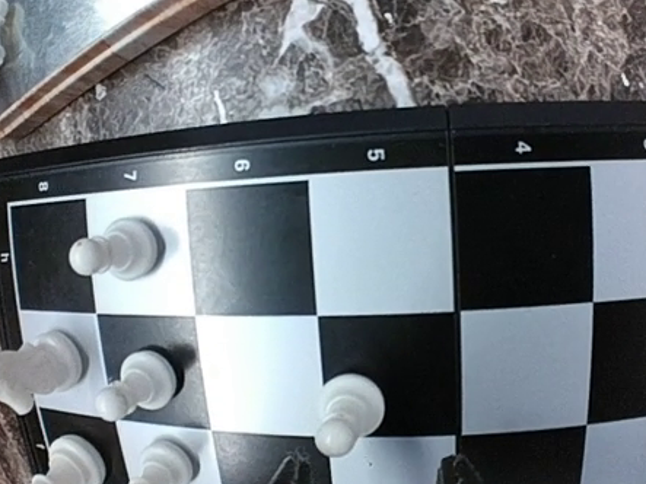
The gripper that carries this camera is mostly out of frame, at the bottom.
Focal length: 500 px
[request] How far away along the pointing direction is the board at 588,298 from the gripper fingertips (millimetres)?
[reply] 29
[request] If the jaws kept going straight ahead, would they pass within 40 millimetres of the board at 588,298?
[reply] no
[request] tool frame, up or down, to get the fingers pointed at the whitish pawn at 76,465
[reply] down
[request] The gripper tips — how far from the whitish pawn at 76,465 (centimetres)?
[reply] 9.1
